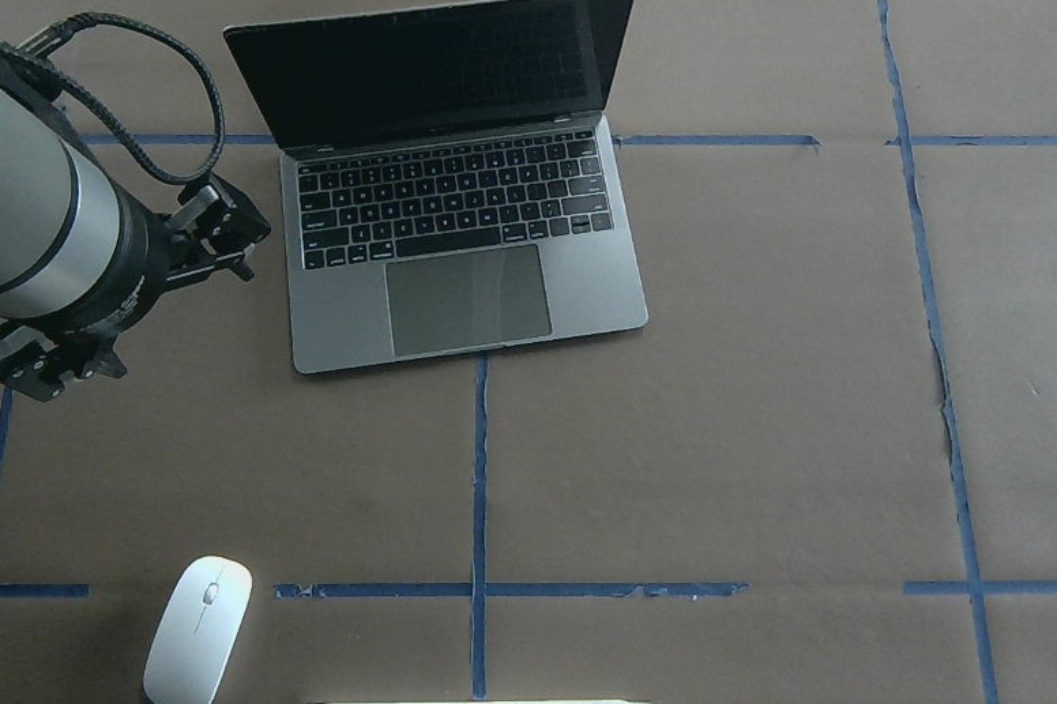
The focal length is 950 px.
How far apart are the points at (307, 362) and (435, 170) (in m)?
0.21
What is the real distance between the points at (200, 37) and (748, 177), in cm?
54.5
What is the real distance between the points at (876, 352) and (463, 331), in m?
0.36
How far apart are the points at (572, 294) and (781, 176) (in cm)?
23.5
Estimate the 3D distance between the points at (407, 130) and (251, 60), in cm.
17.4
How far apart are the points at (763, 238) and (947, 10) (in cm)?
32.2
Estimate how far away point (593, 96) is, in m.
0.90
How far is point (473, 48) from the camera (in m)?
0.91
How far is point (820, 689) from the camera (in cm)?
73.4
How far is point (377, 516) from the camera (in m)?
0.78
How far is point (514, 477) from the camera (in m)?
0.79
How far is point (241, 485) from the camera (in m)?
0.79
